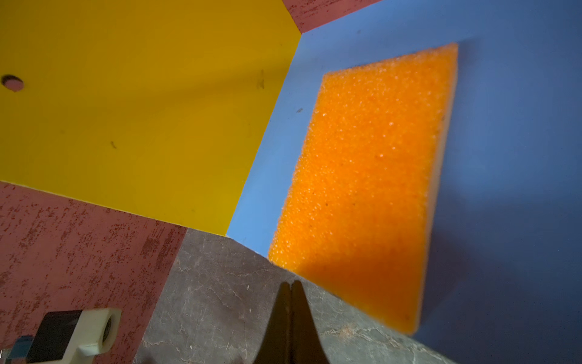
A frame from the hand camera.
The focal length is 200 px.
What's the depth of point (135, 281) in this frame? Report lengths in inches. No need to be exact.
18 inches
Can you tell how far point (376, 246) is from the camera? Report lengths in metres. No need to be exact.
0.08 metres
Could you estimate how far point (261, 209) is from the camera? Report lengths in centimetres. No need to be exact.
16 centimetres
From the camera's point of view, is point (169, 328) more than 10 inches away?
yep
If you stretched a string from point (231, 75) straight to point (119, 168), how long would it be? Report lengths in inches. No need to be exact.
4 inches
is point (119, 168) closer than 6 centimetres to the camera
nope
